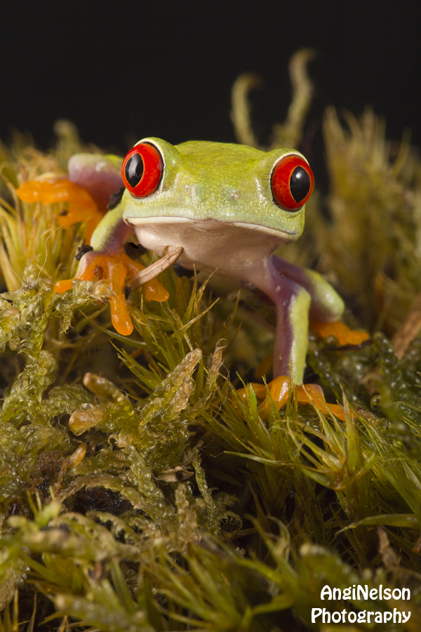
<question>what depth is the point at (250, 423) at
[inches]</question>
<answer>2.4 inches.</answer>
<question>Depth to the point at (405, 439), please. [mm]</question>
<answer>61 millimeters.</answer>
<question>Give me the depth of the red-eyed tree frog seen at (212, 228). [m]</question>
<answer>0.065 meters.</answer>
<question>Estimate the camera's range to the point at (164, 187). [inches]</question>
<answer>2.6 inches.</answer>
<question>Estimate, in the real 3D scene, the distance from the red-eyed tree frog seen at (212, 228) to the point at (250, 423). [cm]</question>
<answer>2.0 centimeters.</answer>
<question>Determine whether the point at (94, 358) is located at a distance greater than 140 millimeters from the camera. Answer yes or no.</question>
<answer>No.</answer>
